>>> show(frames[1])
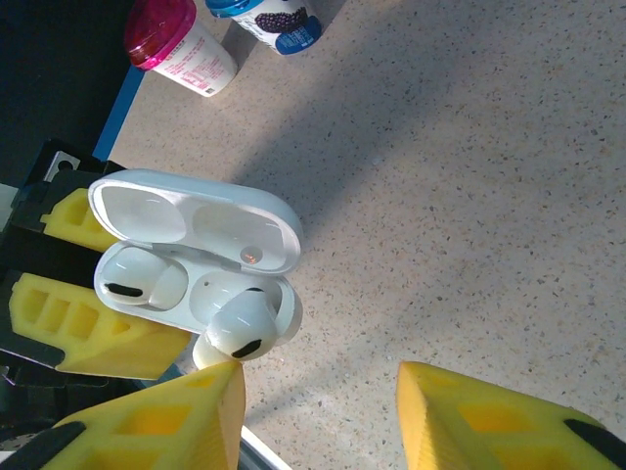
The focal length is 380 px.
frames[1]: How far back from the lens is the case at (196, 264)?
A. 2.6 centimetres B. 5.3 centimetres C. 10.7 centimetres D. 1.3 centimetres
C

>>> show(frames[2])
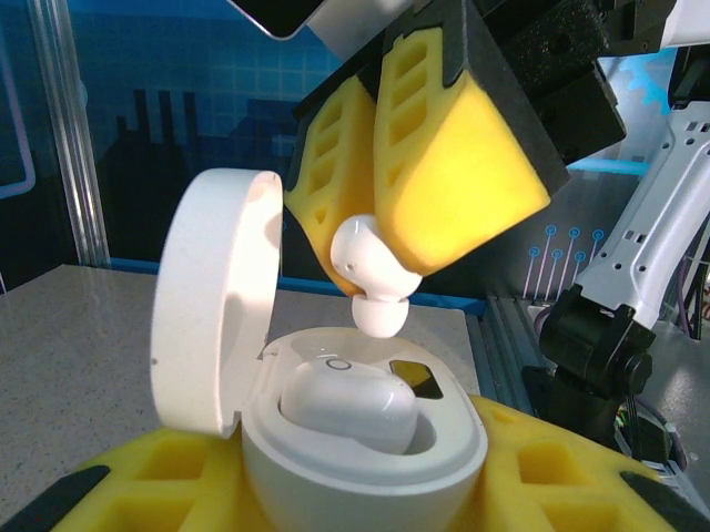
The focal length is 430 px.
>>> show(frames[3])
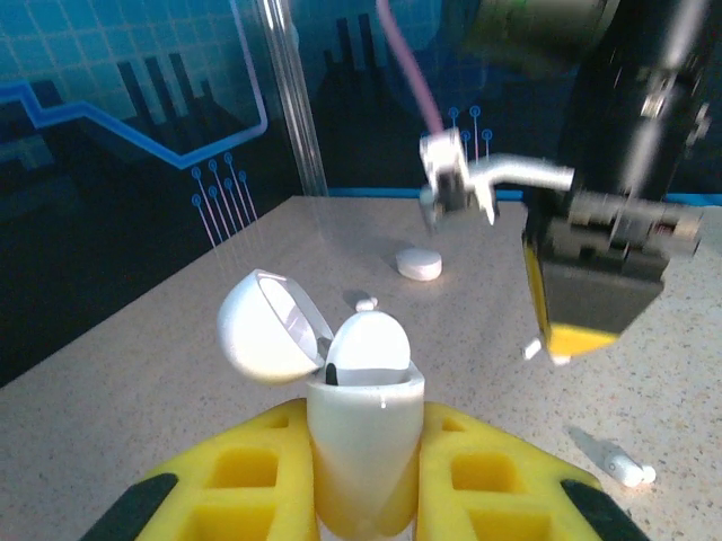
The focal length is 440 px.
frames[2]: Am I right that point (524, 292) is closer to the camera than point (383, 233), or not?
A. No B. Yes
A

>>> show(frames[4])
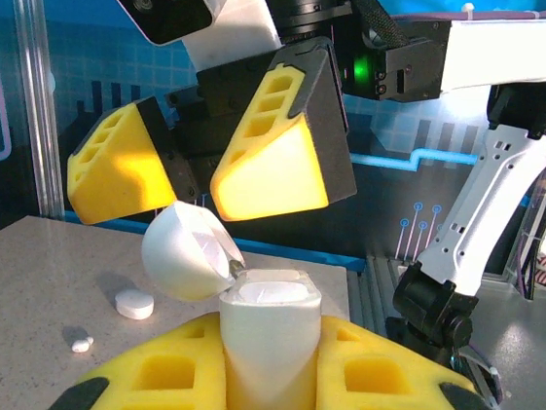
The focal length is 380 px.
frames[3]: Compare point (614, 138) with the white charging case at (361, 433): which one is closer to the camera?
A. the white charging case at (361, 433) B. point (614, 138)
A

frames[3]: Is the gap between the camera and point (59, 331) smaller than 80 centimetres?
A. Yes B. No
A

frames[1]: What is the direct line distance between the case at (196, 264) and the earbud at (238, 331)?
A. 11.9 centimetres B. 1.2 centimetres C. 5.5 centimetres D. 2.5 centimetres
D

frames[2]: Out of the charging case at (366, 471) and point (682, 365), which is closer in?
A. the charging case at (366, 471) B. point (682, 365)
A

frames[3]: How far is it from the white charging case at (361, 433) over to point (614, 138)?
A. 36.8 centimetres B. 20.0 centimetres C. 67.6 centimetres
B

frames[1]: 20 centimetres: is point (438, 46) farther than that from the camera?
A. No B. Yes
B

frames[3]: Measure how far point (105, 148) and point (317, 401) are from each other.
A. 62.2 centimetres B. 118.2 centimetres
A

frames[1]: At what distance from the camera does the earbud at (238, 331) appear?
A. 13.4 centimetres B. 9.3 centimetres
B

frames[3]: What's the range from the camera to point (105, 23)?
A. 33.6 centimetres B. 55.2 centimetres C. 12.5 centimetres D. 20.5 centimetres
B

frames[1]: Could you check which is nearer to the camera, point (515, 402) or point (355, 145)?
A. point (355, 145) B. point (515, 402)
B

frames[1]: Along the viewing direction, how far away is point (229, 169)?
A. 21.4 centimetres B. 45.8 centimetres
B

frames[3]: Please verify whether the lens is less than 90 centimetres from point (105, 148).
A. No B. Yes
B

